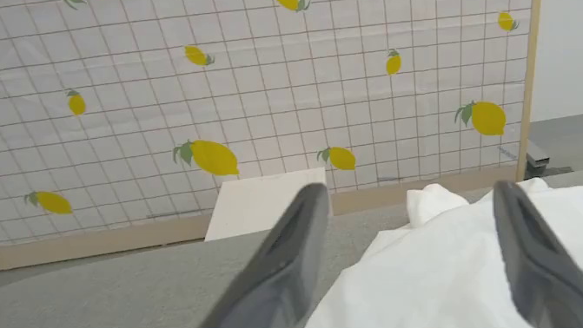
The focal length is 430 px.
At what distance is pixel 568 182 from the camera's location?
401 mm

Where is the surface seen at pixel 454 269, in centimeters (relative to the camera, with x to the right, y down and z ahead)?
(10.9, 7.2, 27.1)

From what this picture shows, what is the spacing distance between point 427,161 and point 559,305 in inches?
35.91

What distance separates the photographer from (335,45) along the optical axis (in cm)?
81.2

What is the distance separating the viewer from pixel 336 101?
0.87 meters

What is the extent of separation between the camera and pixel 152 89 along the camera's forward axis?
2.850 ft

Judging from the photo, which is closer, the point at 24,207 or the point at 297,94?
the point at 297,94

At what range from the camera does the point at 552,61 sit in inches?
37.95

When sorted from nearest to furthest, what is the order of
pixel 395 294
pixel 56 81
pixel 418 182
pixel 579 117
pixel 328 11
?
pixel 395 294, pixel 328 11, pixel 56 81, pixel 418 182, pixel 579 117

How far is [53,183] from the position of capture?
97.4cm

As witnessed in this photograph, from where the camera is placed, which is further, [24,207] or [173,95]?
[24,207]

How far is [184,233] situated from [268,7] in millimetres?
541

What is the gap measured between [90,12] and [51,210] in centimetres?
43.9

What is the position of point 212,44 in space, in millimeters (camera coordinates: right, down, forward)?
(-138, -217, 820)

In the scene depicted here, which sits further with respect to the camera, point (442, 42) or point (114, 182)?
point (114, 182)

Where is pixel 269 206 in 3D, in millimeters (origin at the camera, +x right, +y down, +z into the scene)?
(-40, 82, 865)

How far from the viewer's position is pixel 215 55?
0.83 meters

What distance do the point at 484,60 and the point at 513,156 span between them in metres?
0.26

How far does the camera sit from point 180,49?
828 millimetres

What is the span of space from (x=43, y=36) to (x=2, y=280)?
0.57 meters

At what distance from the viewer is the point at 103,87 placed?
868mm

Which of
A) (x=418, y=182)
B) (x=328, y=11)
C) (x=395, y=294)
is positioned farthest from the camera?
(x=418, y=182)

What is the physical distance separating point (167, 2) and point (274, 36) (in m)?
0.18
